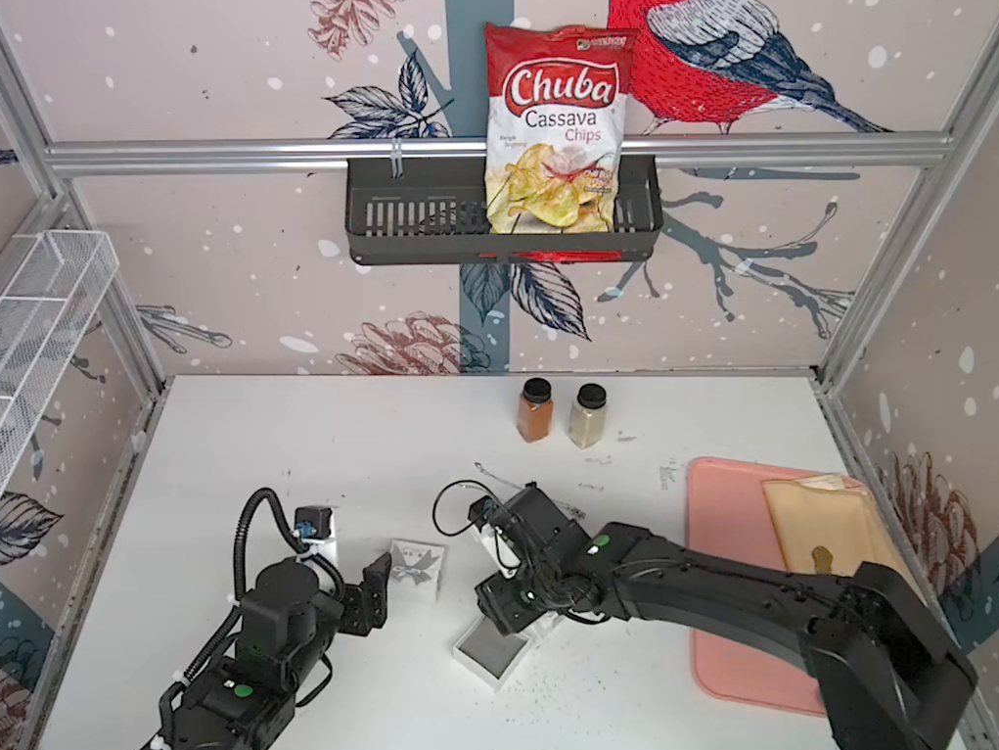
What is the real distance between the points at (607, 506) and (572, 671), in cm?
26.5
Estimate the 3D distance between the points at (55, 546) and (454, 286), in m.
0.700
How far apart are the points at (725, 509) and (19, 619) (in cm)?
98.2
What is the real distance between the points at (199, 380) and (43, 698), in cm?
55.0
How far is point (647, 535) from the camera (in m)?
0.643
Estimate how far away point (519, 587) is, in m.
0.778
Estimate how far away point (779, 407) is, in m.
1.197
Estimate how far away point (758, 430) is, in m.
1.156
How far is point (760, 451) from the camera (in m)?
1.142
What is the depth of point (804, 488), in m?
1.072
